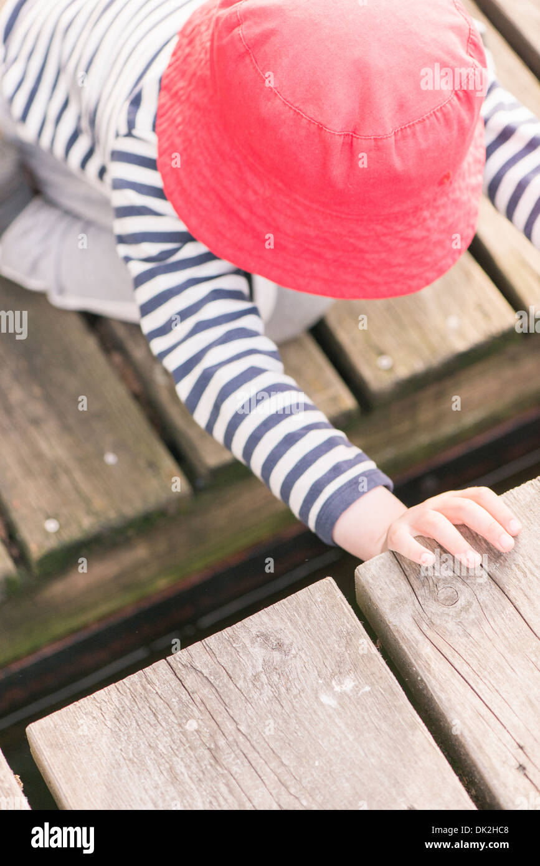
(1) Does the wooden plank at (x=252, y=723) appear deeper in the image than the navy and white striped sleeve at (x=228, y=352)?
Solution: no
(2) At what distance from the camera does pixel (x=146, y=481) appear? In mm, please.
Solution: 733 mm
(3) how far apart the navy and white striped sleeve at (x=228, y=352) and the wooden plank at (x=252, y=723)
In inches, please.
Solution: 7.6 in
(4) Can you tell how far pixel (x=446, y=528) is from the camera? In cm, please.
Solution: 52.5 cm
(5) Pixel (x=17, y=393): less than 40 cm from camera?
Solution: no
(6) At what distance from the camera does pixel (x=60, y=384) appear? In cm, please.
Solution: 75.1 cm
